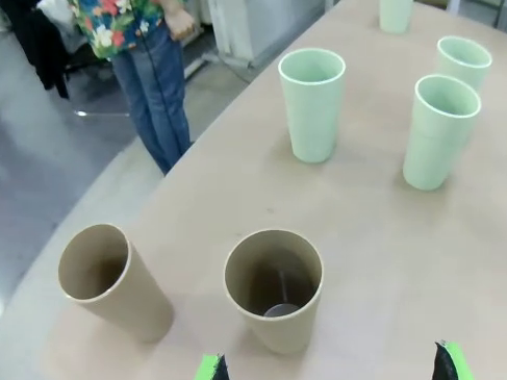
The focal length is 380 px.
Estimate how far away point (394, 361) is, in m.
0.43
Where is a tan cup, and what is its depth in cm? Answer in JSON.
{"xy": [121, 297], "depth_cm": 32.8}
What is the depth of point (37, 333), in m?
1.38
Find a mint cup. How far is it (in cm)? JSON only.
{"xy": [310, 72], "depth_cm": 49.9}
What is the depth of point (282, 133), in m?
0.62
